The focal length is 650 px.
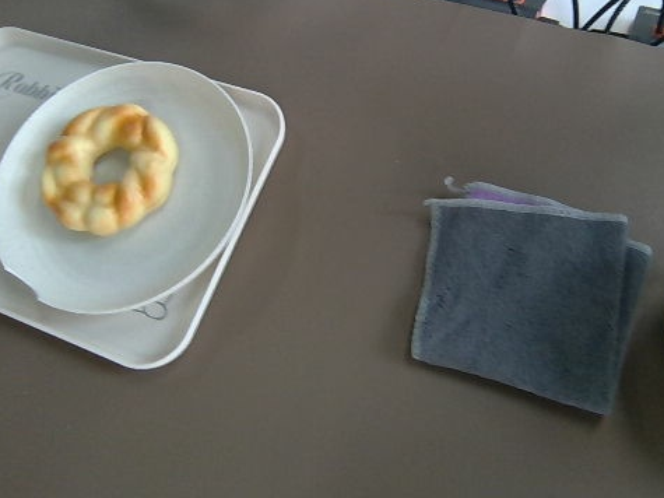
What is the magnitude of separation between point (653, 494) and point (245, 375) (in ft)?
0.839

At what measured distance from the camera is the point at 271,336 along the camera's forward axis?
0.439 m

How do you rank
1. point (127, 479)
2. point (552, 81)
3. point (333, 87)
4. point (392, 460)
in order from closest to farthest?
point (392, 460) → point (127, 479) → point (552, 81) → point (333, 87)

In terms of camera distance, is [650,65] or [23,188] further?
[23,188]

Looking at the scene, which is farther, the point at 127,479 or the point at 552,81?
the point at 552,81

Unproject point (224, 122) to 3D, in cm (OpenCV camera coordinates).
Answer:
(-7.9, -9.3, 47.9)

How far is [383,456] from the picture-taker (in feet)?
1.304

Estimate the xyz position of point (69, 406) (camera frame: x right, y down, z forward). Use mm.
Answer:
(-177, 106, 451)

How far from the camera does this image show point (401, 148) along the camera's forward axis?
0.468 meters

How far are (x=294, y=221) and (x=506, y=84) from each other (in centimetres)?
18.7

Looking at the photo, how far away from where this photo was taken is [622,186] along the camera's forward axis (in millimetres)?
425

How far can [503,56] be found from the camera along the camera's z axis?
1.567 ft

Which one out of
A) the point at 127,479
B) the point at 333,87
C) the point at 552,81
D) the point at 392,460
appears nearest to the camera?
the point at 392,460

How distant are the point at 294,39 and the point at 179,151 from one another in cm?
13.0

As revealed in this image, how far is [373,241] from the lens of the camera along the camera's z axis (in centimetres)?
44.8

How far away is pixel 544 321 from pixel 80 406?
312mm

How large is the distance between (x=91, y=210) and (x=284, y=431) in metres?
0.205

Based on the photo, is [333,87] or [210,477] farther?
[333,87]

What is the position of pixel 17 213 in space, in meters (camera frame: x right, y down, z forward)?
(-0.235, -0.027, 0.499)

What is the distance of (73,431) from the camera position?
444mm

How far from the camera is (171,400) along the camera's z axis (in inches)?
17.24

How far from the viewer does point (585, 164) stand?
1.430 feet

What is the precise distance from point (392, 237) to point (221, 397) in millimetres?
156
